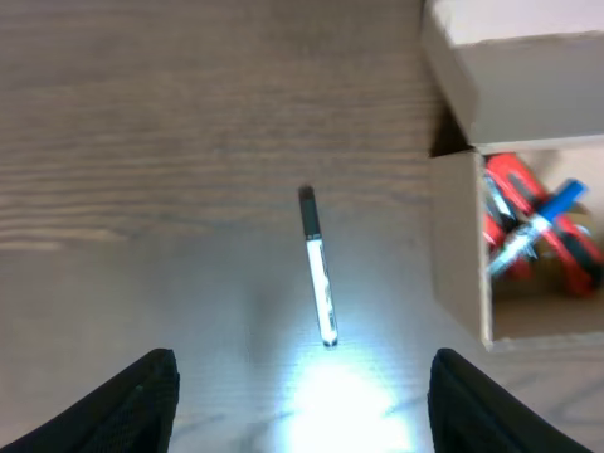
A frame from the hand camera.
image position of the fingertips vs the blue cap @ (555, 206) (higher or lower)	lower
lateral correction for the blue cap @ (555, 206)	right
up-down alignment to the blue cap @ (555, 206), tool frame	down by 5.9 cm
